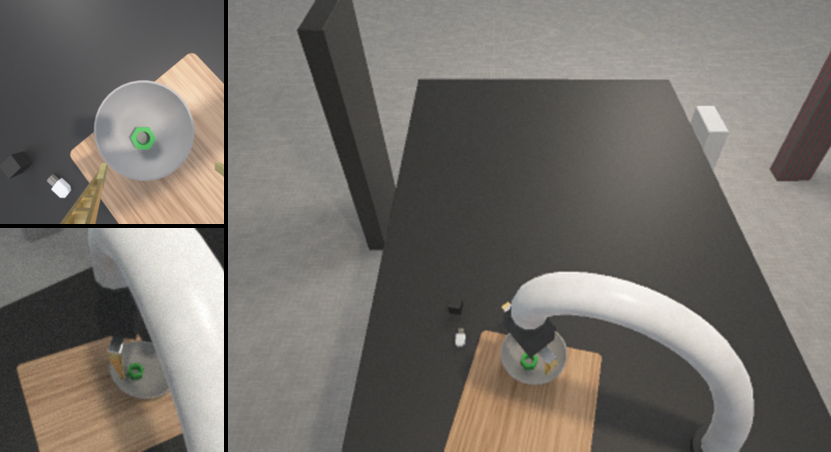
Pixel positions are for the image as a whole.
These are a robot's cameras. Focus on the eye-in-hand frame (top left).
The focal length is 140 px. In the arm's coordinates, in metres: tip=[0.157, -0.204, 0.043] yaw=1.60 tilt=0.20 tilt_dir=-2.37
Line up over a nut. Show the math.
Nut: pixel (143, 145)
Where the gripper would land: (153, 147)
Error right in the picture ≈ -0.016 m
Error up in the picture ≈ 0.005 m
Picture right, in the arm's axes = (cos(yaw), sin(yaw)) = (cos(1.60), sin(1.60)) = (-0.029, 1.000)
Picture up, in the arm's axes = (-sin(yaw), cos(yaw)) = (-1.000, -0.029)
Move = error right × picture right + error up × picture up = -0.016 × (-0.029, 1.000) + 0.005 × (-1.000, -0.029) = (-0.005, -0.016) m
New position = tip + move = (0.157, -0.204) + (-0.005, -0.016) = (0.152, -0.220) m
Length of the move = √((-0.005)² + (-0.016)²) = 0.017 m
Lined up before the move (within 0.02 m)? 0.017 < 0.02, so yes
